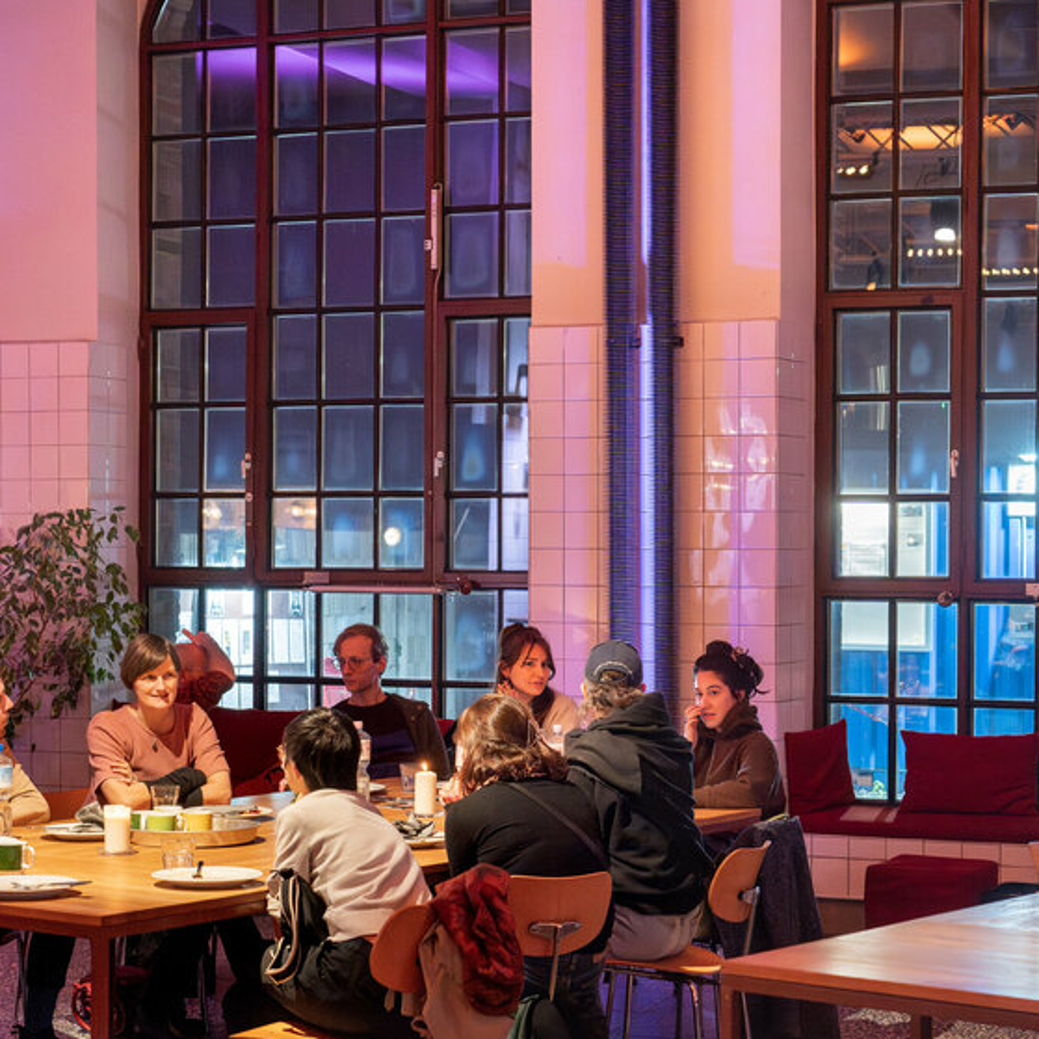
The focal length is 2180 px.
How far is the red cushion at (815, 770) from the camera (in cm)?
845.3
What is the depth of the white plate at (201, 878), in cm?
500.8
